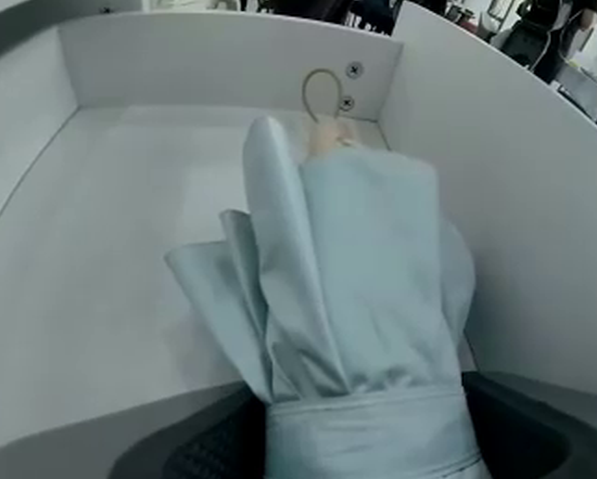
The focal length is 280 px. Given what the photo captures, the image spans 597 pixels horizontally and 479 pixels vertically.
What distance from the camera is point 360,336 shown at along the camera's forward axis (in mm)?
77

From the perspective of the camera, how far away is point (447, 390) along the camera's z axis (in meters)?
0.073

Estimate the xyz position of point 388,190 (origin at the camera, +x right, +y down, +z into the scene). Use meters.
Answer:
(0.031, -0.018, 0.094)

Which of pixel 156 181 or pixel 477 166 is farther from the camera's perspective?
pixel 156 181

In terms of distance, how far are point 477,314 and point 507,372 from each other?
32 mm

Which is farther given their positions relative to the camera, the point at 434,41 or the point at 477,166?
the point at 434,41

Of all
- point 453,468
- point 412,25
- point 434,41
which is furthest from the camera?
point 412,25

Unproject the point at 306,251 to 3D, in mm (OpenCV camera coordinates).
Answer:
(2, 4, 85)

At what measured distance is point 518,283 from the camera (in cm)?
9.5

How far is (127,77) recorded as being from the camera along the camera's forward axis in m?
0.209

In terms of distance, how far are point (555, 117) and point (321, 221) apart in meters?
0.098

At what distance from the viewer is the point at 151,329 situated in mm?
119

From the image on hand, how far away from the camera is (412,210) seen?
92 mm

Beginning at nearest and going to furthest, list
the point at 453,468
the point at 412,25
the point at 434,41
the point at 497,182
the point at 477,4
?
the point at 453,468, the point at 497,182, the point at 434,41, the point at 412,25, the point at 477,4

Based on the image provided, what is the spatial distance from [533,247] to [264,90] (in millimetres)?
228

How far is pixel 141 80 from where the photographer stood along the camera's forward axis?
21.3cm

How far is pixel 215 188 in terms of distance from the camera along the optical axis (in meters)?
0.175

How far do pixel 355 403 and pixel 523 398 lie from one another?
0.053 meters

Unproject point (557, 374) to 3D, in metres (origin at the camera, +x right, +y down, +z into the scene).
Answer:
(0.094, 0.052, 0.070)

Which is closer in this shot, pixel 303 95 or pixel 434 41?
pixel 434 41

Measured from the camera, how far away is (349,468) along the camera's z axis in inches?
2.57

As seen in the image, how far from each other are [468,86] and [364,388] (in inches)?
6.16

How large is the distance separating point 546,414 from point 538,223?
7.2 centimetres
